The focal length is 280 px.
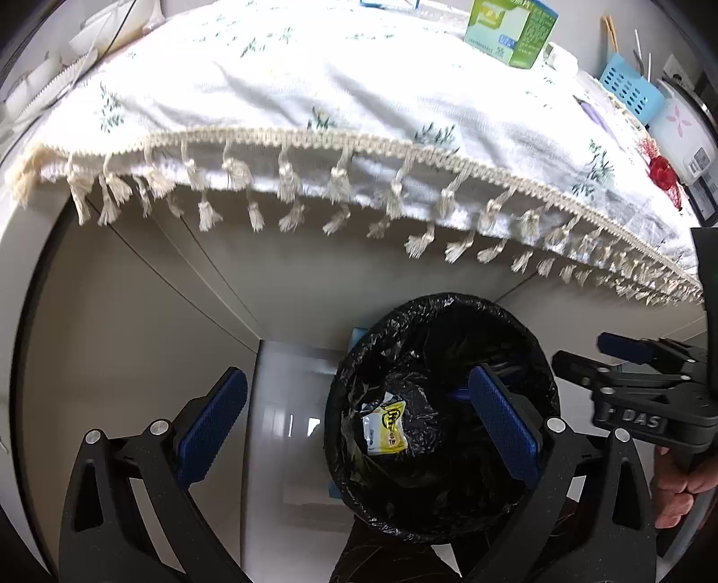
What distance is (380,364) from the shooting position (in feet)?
0.932

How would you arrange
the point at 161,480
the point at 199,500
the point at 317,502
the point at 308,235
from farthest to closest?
the point at 317,502
the point at 199,500
the point at 308,235
the point at 161,480

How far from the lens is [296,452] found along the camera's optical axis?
729 millimetres

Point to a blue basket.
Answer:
(631, 88)

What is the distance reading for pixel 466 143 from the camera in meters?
0.112

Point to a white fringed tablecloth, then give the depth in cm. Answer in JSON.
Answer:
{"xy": [340, 103], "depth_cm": 10.0}

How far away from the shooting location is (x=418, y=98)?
0.099 m

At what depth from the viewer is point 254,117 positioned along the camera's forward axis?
104mm

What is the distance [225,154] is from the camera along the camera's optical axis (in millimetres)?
121

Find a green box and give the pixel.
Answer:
(512,32)

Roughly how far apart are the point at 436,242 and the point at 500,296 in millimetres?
199

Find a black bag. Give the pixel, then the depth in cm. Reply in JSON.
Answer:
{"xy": [345, 395], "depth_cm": 24.6}

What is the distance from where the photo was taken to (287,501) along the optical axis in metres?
0.668

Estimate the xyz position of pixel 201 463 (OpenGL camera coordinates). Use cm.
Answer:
(-4.7, -5.1, -6.2)

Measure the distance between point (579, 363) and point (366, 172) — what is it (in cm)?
17.4

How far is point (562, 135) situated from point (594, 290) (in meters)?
0.295

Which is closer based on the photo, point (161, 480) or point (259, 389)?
point (161, 480)

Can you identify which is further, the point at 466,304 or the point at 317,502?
the point at 317,502

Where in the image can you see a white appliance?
[682,130]

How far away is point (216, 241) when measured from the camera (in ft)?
0.904

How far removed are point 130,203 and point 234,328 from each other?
399 millimetres

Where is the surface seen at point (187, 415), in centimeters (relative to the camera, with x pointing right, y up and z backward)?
(-5.3, -3.7, -6.8)
